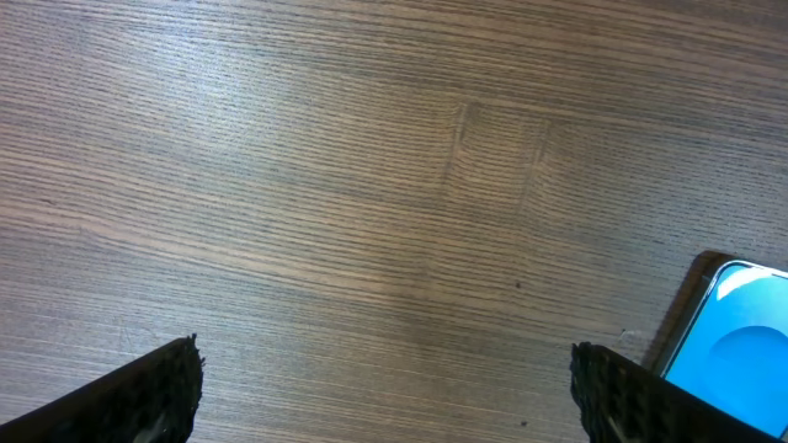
Along the camera's viewing axis, the phone at (727, 362) is nineteen centimetres out.
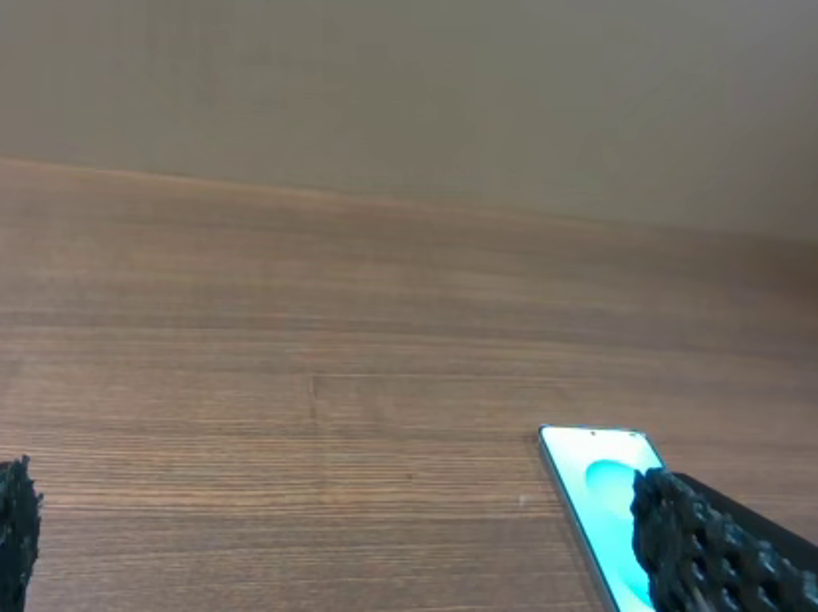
Along the camera's viewing axis, the phone at (593, 458) is thirty-six centimetres out.
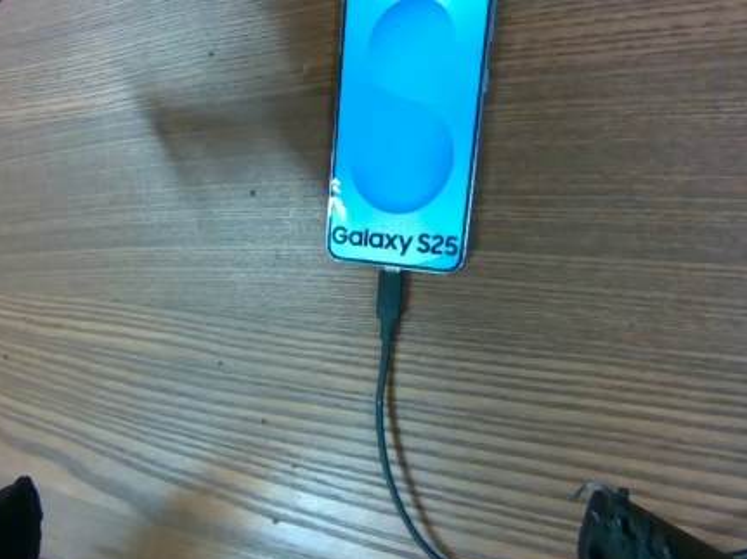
Along the camera's viewing axis, the phone at (415, 42) is twenty-five centimetres out.
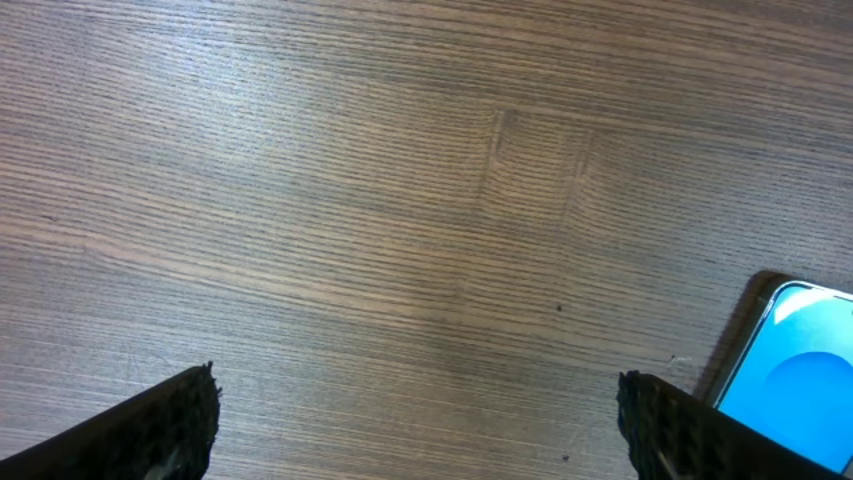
Along the camera's viewing axis, the phone at (787, 386) is nineteen centimetres out.
